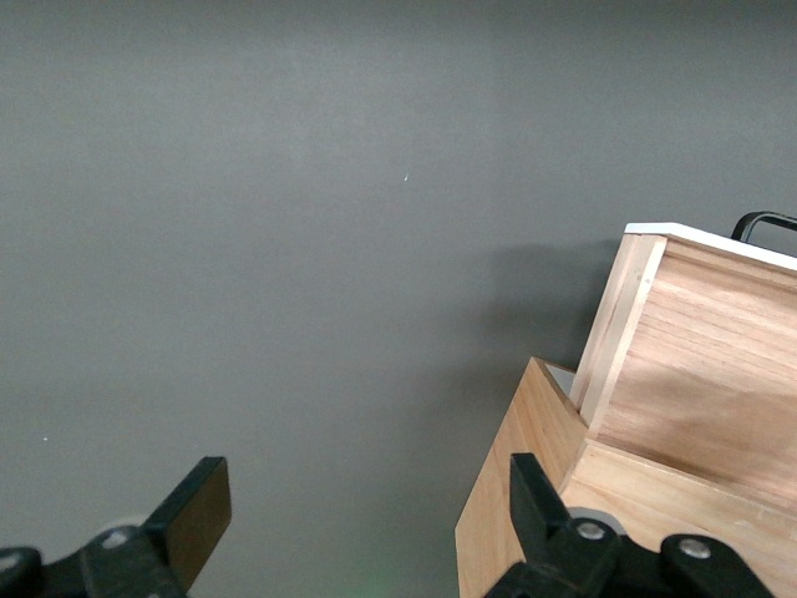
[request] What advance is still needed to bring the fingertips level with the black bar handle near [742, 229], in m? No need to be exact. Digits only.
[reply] 0.23
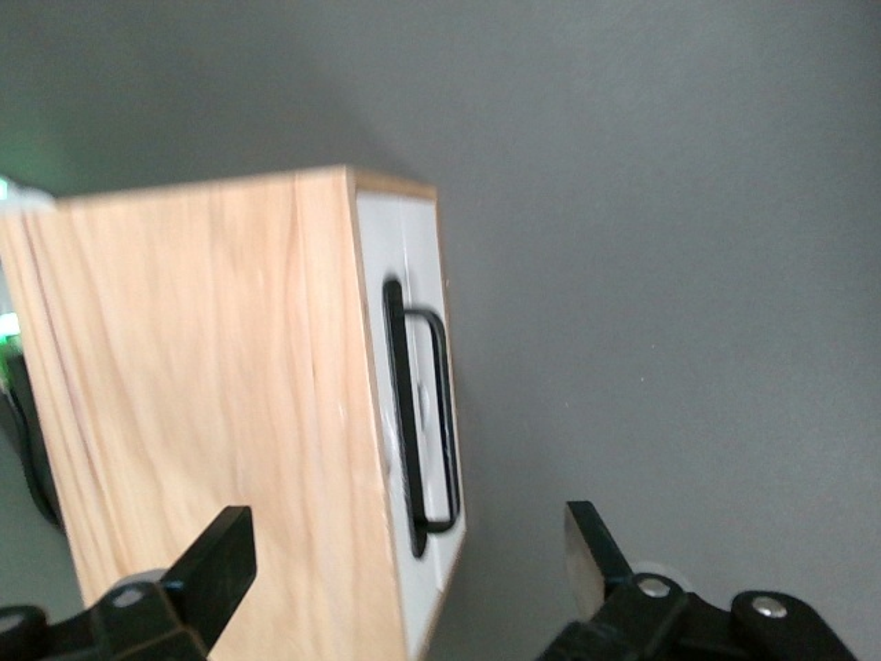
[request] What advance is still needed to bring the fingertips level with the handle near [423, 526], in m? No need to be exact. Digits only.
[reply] 0.21
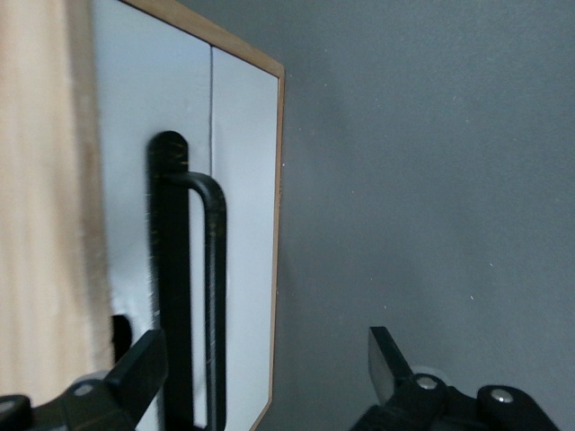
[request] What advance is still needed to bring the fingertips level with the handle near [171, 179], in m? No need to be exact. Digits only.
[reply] 0.02
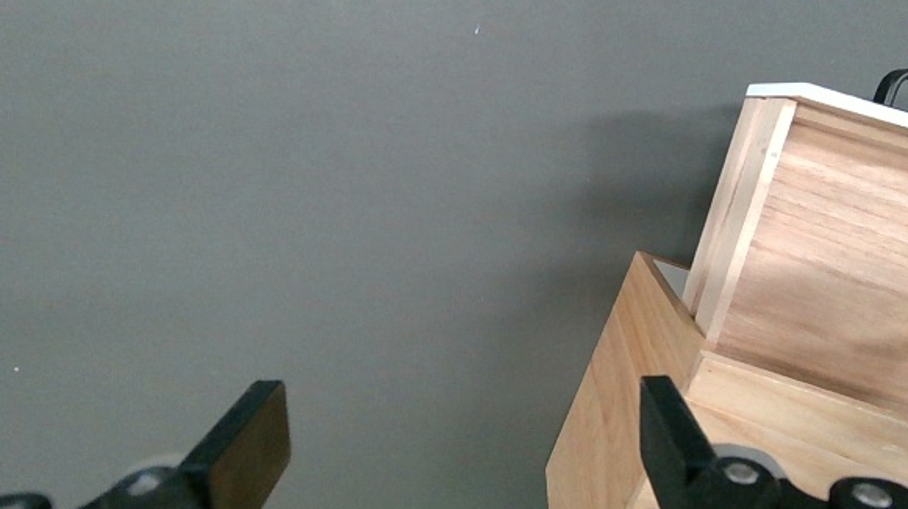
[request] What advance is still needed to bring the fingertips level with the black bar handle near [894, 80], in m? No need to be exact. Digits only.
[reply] 0.24
